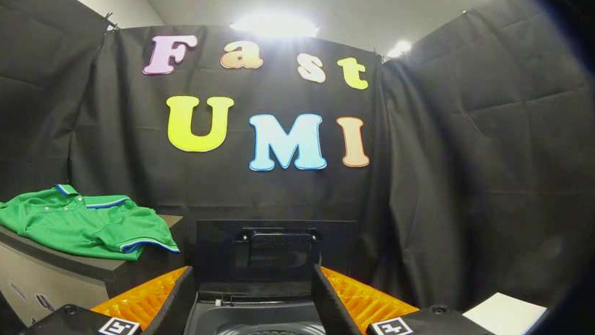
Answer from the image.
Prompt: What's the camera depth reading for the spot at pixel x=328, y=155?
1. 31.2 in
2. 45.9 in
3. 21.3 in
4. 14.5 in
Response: 2. 45.9 in

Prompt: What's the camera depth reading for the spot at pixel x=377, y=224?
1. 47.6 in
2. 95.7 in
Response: 1. 47.6 in

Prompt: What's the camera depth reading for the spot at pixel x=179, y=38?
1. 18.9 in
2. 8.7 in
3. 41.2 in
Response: 3. 41.2 in

